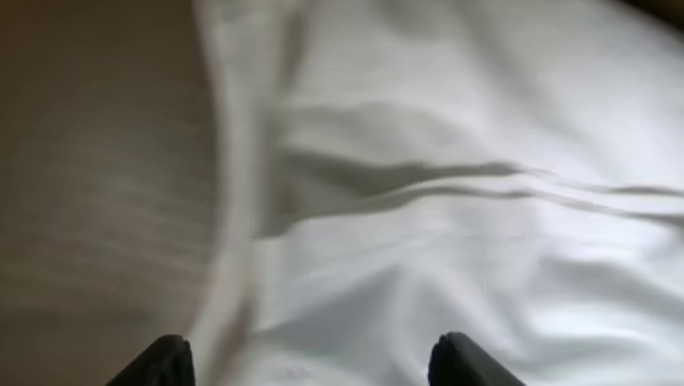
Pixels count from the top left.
Q1. Give the depth of the surface at x=361, y=313 relative to the camera. [inches]
A1. 8.1 in

Q2. What's the depth to the surface at x=151, y=351, in inches?
A2. 3.4 in

Q3. Estimate how far the surface at x=386, y=248 lies from the surface at x=466, y=356 in the physical scene. [inches]
A3. 4.5 in

Q4. Work out how far the surface at x=105, y=95 is from the surface at x=151, y=351. [inches]
A4. 4.2 in

Q5. closer to camera: the surface at x=466, y=356 or the surface at x=77, y=128?
A5. The surface at x=466, y=356

